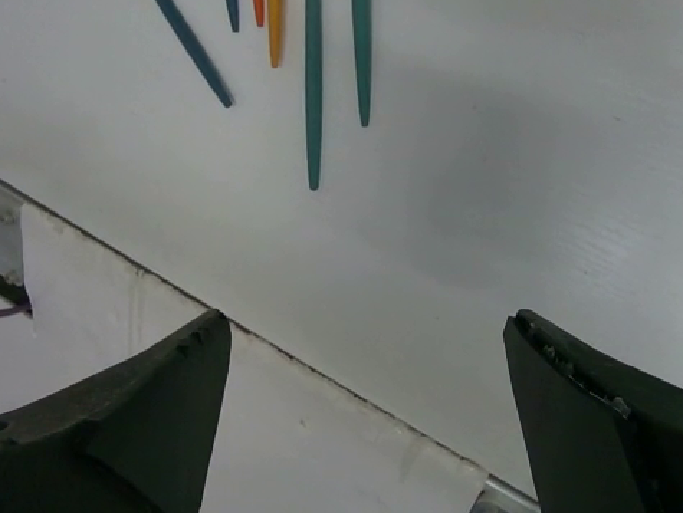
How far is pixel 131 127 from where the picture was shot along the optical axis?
1.233ft

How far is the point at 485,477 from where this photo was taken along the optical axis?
33.5 cm

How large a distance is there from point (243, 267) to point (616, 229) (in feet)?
0.742

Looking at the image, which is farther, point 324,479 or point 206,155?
point 324,479

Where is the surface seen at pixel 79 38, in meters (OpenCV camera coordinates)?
(-0.169, -0.142, 0.368)

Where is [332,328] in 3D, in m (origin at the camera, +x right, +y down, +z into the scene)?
(-0.005, 0.044, 0.353)

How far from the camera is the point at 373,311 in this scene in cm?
33.2

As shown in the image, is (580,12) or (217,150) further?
(217,150)

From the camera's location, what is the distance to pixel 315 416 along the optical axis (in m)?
0.384

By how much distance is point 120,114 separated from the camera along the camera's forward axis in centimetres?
37.7

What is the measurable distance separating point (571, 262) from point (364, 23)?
150mm

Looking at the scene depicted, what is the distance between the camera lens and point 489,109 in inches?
9.96

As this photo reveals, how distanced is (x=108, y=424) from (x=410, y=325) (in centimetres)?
25.1

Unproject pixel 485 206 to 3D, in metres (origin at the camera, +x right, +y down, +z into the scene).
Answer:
(0.070, -0.025, 0.272)

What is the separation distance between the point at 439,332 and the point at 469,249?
0.182 ft

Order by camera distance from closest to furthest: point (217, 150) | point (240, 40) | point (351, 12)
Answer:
point (351, 12) < point (240, 40) < point (217, 150)

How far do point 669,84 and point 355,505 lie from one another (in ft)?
1.059

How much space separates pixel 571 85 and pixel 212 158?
0.700 feet

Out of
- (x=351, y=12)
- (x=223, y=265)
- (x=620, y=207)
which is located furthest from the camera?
(x=223, y=265)

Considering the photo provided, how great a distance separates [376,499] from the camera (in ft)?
1.252

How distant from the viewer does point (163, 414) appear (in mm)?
104

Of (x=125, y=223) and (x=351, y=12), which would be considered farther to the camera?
(x=125, y=223)

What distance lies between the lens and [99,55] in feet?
1.198
